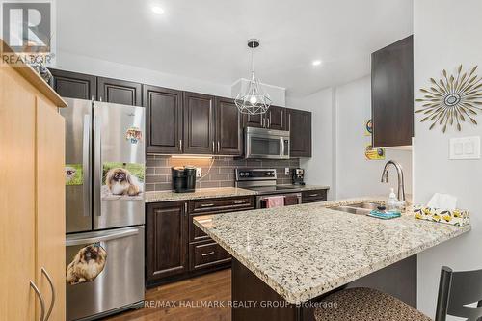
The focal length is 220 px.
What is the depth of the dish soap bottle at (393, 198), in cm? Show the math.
Edge pixels: (392, 187), (392, 211)
Physical size ≈ 17.2 cm
Apparent size = 211 − 187 = 24 px
Depth = focal length × physical size / apparent size = 220 × 17.2 / 24 = 157.7 cm
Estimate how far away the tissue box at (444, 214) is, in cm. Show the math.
Edge pixels: (413, 214), (469, 218)
Physical size ≈ 31.4 cm
Apparent size = √((469 − 413)² + (218 − 214)²) = 56 px
Depth = focal length × physical size / apparent size = 220 × 31.4 / 56 = 123.4 cm
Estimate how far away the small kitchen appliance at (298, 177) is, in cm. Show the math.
Edge pixels: (298, 167), (298, 185)
Physical size ≈ 31.5 cm
Apparent size = 185 − 167 = 18 px
Depth = focal length × physical size / apparent size = 220 × 31.5 / 18 = 385.0 cm
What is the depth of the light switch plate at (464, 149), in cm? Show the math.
Edge pixels: (449, 147), (480, 147)
Physical size ≈ 17.5 cm
Apparent size = 480 − 449 = 31 px
Depth = focal length × physical size / apparent size = 220 × 17.5 / 31 = 124.2 cm
